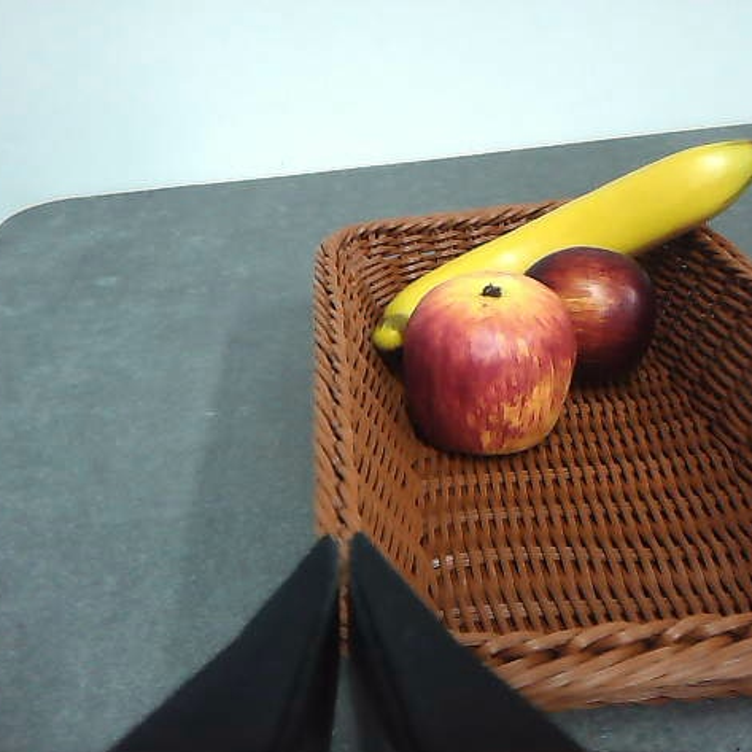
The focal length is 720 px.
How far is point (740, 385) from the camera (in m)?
0.301
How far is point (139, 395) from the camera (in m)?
0.392
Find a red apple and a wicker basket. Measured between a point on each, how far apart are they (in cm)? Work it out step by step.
Red apple: at (488, 350), depth ~ 26.9 cm
Wicker basket: at (644, 557), depth ~ 25.7 cm
Offset across the image ~ 9.0 cm
Depth offset = 26.9 - 25.7 = 1.2 cm
Distance = sqrt(offset across the image**2 + depth offset**2) = sqrt(9.0**2 + 1.2**2) = 9.1 cm
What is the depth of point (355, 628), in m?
0.110
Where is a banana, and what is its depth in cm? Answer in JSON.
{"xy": [673, 194], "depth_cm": 33.7}
